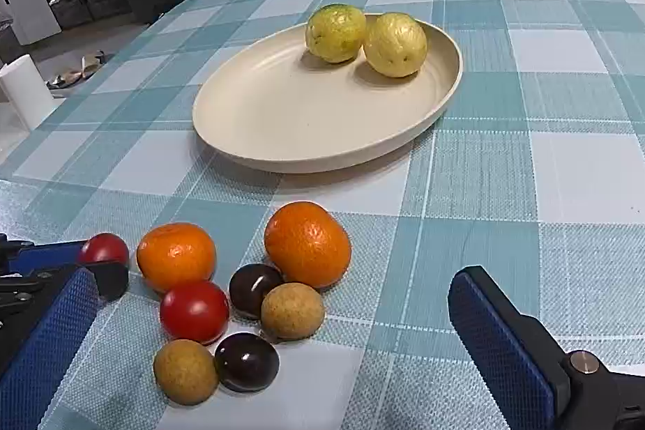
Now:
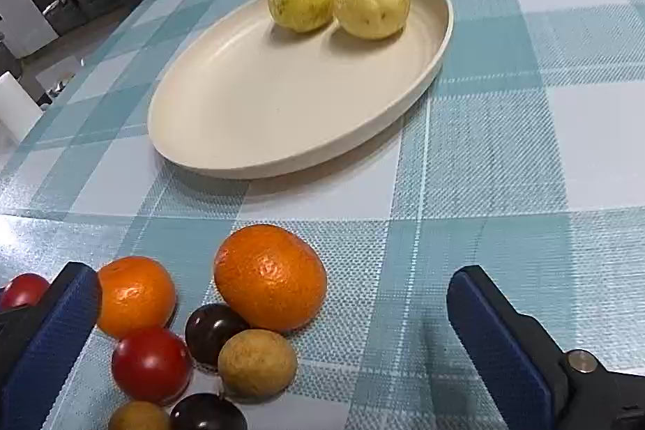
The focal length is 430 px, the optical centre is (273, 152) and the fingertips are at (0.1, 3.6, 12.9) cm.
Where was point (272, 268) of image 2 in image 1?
[319, 232]
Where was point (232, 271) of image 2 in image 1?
[285, 232]
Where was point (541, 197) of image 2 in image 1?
[518, 210]
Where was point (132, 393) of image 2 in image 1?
[178, 333]
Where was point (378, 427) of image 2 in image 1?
[387, 367]
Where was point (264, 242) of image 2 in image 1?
[312, 213]
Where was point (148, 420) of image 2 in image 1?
[195, 353]
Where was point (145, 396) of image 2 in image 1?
[190, 336]
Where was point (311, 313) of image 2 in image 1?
[337, 276]
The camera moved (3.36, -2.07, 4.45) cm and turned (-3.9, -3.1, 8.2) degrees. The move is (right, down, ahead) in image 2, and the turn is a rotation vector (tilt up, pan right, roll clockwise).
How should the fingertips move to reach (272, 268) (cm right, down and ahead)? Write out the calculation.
Same point in image 1: (319, 232)
Lens distortion: small
Without the rotation = (319, 232) rotated by (3.9, 3.1, -8.2) degrees = (351, 194)
Shift in x = 351 - 272 = 79 px
Pixels from centre = 351 - 273 = 78 px
Depth = (focal length * move right - pixels from centre * move ahead) / shift = (430 * 3.36 - 78 * 4.45) / 79 = (1444.8 - 347.1) / 79 = 1097.7 / 79 = 13.9 cm
Right of the camera = (x - centre x) * depth / focal length = (272 - 273) * 13.9 / 430 = 0.0 cm
Down from the camera = (y - centre y) * depth / focal length = (268 - 152) * 13.9 / 430 = 3.7 cm
Offset = (right, down, depth) - fingertips = (0.0, 3.7, 13.9) - (0.1, 3.6, 12.9) = (-0.1, 0.1, 1.0) cm
Would the fingertips close on that exact spot? maybe
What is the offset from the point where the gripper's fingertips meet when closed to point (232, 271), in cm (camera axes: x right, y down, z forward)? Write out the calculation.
Same point in image 1: (285, 232)
Lens distortion: small
Without the rotation = (285, 232) rotated by (3.9, 3.1, -8.2) degrees = (317, 198)
Shift in x = 317 - 232 = 85 px
Pixels from centre = 317 - 273 = 44 px
Depth = (focal length * move right - pixels from centre * move ahead) / shift = (430 * 3.36 - 44 * 4.45) / 85 = (1444.8 - 195.8) / 85 = 1249 / 85 = 14.7 cm
Right of the camera = (x - centre x) * depth / focal length = (232 - 273) * 14.7 / 430 = -1.4 cm
Down from the camera = (y - centre y) * depth / focal length = (271 - 152) * 14.7 / 430 = 4.1 cm
Offset = (right, down, depth) - fingertips = (-1.4, 4.1, 14.7) - (0.1, 3.6, 12.9) = (-1.5, 0.5, 1.8) cm
Would the fingertips close on that exact spot? maybe
